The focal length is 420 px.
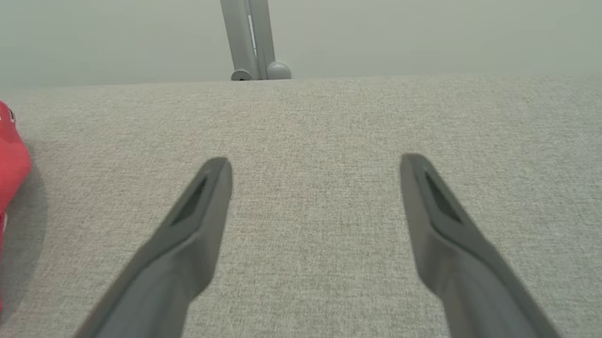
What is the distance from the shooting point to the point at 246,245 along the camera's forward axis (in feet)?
0.735

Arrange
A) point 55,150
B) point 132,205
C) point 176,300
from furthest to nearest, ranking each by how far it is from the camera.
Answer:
point 55,150 → point 132,205 → point 176,300

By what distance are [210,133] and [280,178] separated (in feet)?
0.262

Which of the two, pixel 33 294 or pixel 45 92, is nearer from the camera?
pixel 33 294

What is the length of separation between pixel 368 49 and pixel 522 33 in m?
0.233

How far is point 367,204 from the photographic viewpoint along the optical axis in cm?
24.2

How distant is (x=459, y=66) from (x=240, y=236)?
570mm

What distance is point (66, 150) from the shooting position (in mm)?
308

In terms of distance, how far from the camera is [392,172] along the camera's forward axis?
26.2 cm

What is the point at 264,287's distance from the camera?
0.204 metres

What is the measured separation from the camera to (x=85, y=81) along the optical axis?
747mm

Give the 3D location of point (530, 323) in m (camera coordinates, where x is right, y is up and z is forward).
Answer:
(0.035, -0.024, 0.067)

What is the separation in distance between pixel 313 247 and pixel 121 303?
0.510 feet

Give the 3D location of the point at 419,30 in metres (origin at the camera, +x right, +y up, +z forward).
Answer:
(0.184, 0.216, 0.647)

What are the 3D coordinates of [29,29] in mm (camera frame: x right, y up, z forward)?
(-460, 236, 692)

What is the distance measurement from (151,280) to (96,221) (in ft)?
0.639

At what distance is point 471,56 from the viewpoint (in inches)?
26.14

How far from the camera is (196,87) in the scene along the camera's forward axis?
410 mm

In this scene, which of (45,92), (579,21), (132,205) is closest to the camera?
(132,205)

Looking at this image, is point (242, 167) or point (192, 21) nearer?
point (242, 167)

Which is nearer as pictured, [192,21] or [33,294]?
[33,294]

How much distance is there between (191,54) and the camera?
699 mm

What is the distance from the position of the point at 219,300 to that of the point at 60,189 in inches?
5.75
